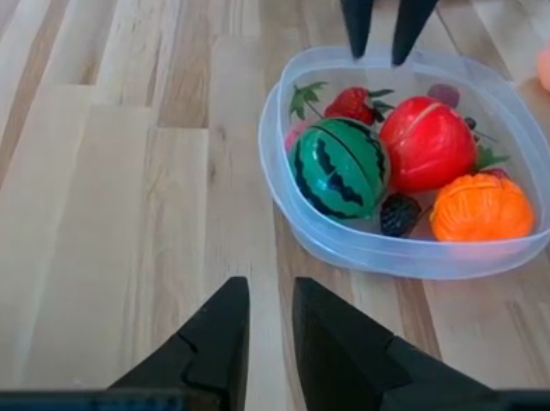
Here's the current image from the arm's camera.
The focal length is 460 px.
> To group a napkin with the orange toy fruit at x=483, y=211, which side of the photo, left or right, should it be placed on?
right
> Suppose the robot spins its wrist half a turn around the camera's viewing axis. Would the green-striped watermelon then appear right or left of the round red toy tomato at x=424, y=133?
right
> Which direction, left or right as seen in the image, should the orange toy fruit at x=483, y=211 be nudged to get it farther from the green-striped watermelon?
right
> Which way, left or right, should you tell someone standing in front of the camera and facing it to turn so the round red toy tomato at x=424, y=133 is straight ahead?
left
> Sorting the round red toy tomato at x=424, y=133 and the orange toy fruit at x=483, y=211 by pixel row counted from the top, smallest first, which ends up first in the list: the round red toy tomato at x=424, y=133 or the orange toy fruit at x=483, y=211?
the round red toy tomato
